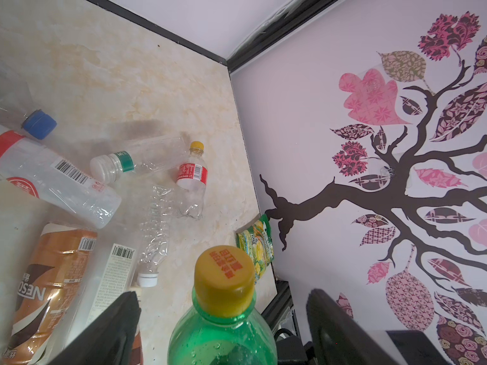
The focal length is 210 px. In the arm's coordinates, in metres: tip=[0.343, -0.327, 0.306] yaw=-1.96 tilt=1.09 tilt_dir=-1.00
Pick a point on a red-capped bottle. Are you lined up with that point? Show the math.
Red-capped bottle: at (51, 178)
Where the gripper would land if lowered straight down: (219, 305)
Error right in the image ~ -0.036 m
Error up in the image ~ 0.107 m
Image right, in the arm's axes = (cos(yaw), sin(yaw)) = (cos(-1.96), sin(-1.96)) = (-0.379, -0.925)
Image up, in the arm's axes = (-sin(yaw), cos(yaw)) = (0.925, -0.379)
Move = error right * image right + error up * image up = -0.036 * (-0.379, -0.925) + 0.107 * (0.925, -0.379) = (0.113, -0.007) m
Goal = tip + move = (0.343, -0.327) + (0.113, -0.007) = (0.456, -0.334) m
Length of the move = sqrt(0.113**2 + (-0.007)**2) = 0.113 m
Lined up (within 0.02 m)? 0.113 >= 0.02, so no
